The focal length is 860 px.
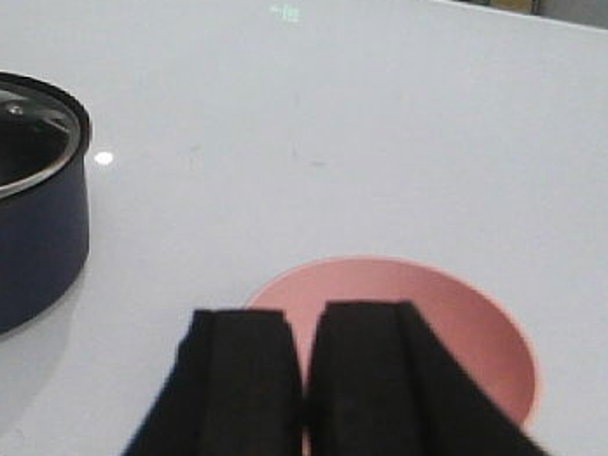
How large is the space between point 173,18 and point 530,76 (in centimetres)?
35.0

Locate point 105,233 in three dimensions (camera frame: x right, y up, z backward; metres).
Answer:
(-0.125, -0.003, -0.545)

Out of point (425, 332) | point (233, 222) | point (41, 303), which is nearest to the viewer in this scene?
point (425, 332)

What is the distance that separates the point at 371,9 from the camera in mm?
890

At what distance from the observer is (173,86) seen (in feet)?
2.367

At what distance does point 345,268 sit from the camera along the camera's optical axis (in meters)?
0.439

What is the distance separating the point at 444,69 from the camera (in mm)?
775

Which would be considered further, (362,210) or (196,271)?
(362,210)

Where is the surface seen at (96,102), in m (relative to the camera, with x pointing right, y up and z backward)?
(-0.169, 0.102, -0.691)

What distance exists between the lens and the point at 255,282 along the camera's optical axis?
514 millimetres

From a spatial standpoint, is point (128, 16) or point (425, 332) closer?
point (425, 332)

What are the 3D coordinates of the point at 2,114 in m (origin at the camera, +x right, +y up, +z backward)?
(-0.167, 0.063, -0.470)

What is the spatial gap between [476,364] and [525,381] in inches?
1.66

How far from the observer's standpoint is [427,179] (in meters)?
0.620

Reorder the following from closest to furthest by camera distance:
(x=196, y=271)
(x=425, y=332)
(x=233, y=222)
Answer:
1. (x=425, y=332)
2. (x=196, y=271)
3. (x=233, y=222)

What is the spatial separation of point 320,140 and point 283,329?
0.555 meters

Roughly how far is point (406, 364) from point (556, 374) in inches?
15.28

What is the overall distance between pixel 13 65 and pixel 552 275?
1.594ft

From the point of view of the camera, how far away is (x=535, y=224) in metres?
0.579

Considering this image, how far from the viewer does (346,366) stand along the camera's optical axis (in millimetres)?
101

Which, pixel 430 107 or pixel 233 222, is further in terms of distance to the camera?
pixel 430 107

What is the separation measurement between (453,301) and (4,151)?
241 millimetres

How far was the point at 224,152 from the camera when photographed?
0.634m
